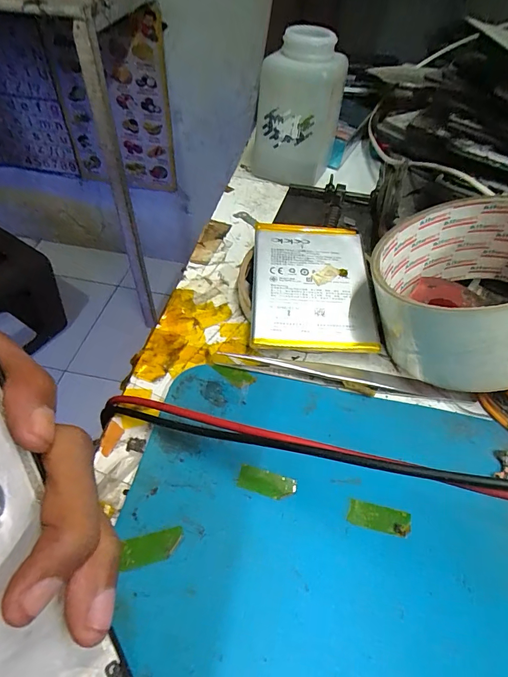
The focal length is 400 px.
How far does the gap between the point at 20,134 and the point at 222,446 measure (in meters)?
1.697

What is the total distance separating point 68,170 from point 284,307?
5.265ft

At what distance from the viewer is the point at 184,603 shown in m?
0.131

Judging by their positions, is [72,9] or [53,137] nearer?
[72,9]

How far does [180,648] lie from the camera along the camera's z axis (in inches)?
4.87

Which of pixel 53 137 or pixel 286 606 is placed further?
pixel 53 137

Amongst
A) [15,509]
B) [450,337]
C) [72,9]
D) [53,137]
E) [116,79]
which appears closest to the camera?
[15,509]

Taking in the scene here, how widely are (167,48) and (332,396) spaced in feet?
4.604

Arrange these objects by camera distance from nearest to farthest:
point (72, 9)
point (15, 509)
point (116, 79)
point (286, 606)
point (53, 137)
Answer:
point (15, 509)
point (286, 606)
point (72, 9)
point (116, 79)
point (53, 137)

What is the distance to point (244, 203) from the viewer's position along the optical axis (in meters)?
0.297

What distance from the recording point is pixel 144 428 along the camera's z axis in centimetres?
17.3

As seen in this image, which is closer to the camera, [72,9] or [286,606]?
[286,606]

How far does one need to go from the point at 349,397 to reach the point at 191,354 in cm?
8.1

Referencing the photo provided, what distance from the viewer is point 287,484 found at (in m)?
0.159

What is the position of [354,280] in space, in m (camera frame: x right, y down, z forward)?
(0.055, -0.032, 0.216)

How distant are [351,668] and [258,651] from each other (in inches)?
1.19

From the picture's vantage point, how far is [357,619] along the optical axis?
133mm

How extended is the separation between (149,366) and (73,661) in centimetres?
11.5

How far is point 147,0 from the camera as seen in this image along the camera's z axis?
1.114 meters

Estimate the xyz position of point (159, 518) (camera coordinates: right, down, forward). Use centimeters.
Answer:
(-3.6, 6.8, 14.9)

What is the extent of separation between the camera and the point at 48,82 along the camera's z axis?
131.9 cm

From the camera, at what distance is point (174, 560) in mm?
139

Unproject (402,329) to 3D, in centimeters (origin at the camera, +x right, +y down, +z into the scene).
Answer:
(6.5, -0.4, 17.2)
